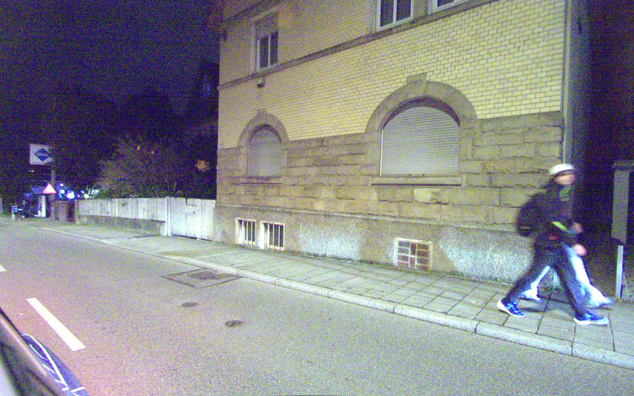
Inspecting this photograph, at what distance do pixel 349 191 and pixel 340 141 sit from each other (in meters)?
1.17

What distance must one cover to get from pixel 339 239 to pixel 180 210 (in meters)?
7.69

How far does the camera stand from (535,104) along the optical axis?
5.14 metres

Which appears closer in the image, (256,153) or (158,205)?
(256,153)

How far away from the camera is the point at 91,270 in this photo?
23.9 feet

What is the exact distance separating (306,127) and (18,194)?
1769 inches

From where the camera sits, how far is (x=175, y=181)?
1807 cm

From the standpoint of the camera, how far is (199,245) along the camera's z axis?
10757mm

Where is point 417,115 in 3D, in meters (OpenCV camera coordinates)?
(2.13, -1.59, 6.65)

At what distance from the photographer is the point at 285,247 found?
28.7 ft

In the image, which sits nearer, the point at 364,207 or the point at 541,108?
the point at 541,108

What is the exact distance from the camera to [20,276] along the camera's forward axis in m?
6.64

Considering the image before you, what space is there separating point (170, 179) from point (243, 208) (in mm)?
9476

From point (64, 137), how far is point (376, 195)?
32383mm

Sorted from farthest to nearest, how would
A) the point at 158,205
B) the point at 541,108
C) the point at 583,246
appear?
the point at 158,205
the point at 541,108
the point at 583,246

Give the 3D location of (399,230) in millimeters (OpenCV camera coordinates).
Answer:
(1749, 643, 6567)

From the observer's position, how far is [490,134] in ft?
18.2

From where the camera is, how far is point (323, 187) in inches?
313

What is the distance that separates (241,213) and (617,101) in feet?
63.8

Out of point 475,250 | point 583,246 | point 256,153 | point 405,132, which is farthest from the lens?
point 256,153

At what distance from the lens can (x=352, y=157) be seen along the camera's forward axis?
24.2 feet

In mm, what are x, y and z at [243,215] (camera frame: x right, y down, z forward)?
(-2071, 540, 9899)

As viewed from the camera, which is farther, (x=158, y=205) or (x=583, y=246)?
(x=158, y=205)
